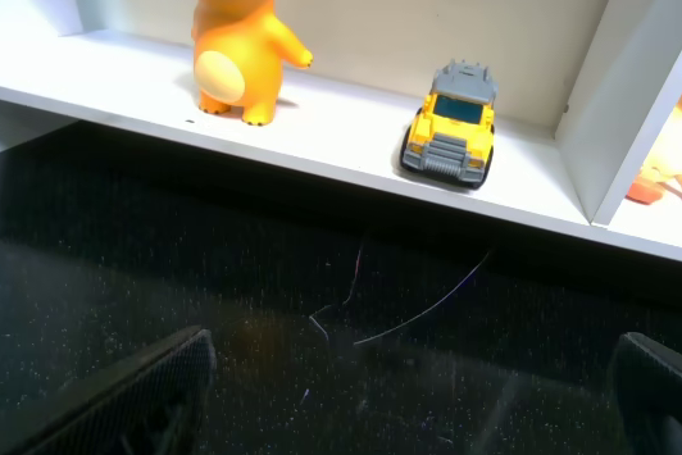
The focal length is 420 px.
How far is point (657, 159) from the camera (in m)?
0.33
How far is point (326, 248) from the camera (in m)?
0.37
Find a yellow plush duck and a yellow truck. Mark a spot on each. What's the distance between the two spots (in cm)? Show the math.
Yellow plush duck: at (673, 158), depth ≈ 33.4 cm
Yellow truck: at (449, 136), depth ≈ 27.2 cm
Offset across the image ≈ 19.2 cm
Depth offset = 33.4 − 27.2 = 6.2 cm
Straight-line distance = √(offset across the image² + depth offset²) = √(19.2² + 6.2²) = 20.2 cm
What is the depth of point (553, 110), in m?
0.44
